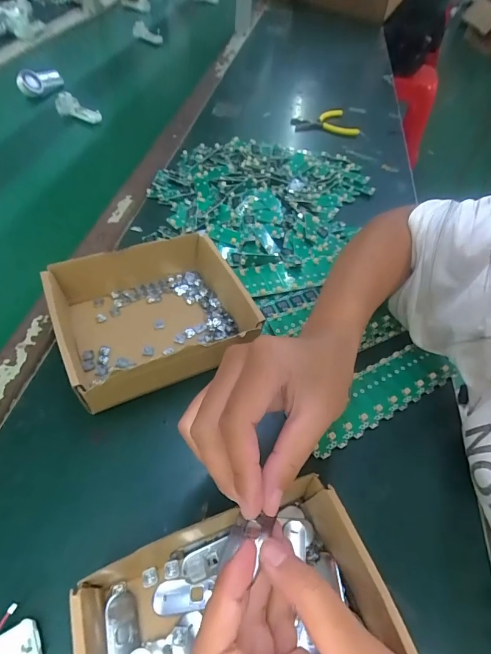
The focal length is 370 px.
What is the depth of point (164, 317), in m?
0.324
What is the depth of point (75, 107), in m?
0.630
